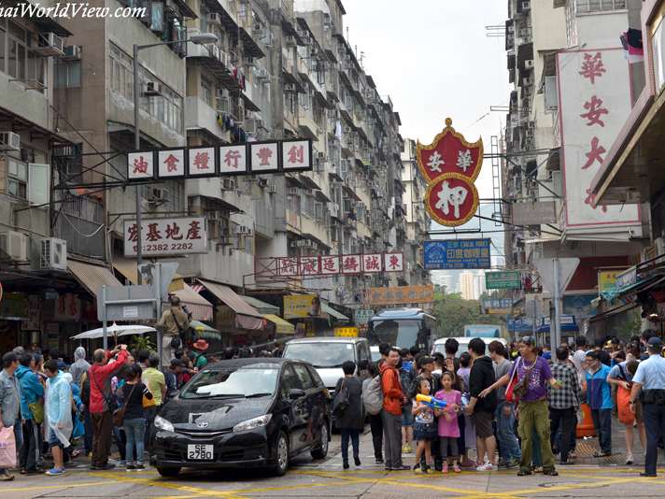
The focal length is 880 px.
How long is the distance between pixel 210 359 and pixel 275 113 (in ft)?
91.6

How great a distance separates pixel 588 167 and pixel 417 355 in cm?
1389

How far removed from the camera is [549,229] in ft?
127

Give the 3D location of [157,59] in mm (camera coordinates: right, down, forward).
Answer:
(-5692, -6177, 28574)

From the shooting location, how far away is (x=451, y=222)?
24.8 metres

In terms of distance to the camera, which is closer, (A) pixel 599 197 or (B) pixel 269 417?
(B) pixel 269 417

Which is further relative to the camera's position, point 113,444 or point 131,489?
point 113,444

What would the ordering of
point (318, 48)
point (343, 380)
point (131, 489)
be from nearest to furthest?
point (131, 489)
point (343, 380)
point (318, 48)

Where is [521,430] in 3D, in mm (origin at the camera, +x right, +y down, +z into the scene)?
(2368, 2263, 11039)

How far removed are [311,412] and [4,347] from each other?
397 inches

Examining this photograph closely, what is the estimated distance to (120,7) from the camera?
85.4 ft

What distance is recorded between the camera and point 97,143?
24240 mm

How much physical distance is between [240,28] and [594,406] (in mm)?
29038

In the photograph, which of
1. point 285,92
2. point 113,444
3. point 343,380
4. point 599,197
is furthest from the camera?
point 285,92

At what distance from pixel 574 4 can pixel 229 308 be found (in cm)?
1688

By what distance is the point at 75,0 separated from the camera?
24.8 m

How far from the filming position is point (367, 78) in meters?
79.8

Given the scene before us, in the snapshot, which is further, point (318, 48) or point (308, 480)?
point (318, 48)

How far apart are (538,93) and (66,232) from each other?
31.5 metres

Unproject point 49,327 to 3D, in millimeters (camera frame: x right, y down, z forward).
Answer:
(-7140, 1964, 22127)

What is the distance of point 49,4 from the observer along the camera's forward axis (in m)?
23.2

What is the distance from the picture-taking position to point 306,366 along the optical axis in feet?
44.7

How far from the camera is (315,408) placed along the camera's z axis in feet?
42.7
